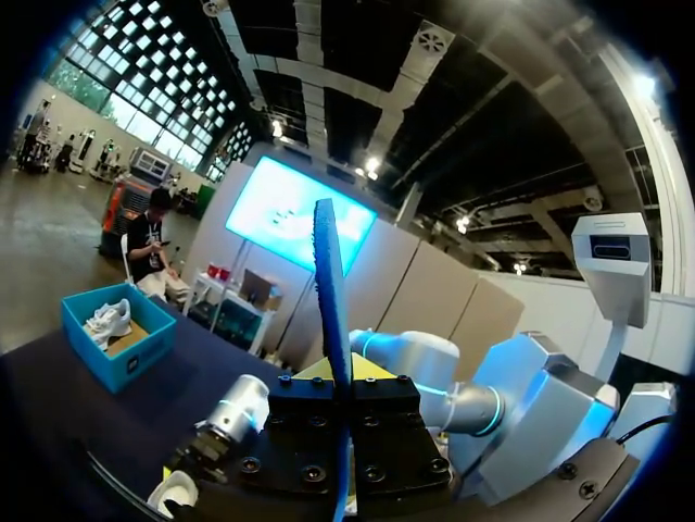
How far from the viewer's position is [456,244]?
24.300 feet

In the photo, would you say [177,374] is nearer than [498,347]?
No

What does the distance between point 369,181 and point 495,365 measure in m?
7.785

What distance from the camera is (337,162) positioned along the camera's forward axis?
291.90 inches

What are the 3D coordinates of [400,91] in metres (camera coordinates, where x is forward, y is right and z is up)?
(3.600, 1.110, 3.550)

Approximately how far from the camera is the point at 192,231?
192.26 inches

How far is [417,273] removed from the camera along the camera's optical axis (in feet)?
6.997

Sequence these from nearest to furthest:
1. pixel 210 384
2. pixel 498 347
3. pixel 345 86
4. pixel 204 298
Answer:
pixel 498 347 → pixel 210 384 → pixel 204 298 → pixel 345 86

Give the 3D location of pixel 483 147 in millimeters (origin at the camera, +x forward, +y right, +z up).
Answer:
(3907, 3050, 2624)

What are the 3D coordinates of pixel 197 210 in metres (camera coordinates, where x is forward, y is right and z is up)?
(5.468, -4.265, 1.602)

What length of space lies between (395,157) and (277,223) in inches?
214.08

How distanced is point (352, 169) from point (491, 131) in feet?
15.868

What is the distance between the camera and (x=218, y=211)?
86.52 inches

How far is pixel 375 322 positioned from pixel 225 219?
1.892 metres

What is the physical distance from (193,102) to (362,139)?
18.059 feet

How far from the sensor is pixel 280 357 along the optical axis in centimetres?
218.6

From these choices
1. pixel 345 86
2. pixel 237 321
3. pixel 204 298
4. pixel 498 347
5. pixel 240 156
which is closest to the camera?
pixel 498 347

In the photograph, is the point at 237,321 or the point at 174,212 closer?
the point at 237,321

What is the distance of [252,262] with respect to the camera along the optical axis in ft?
7.045

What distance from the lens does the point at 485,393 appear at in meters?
0.358

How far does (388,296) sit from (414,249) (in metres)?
0.510

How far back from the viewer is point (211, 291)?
81.99 inches
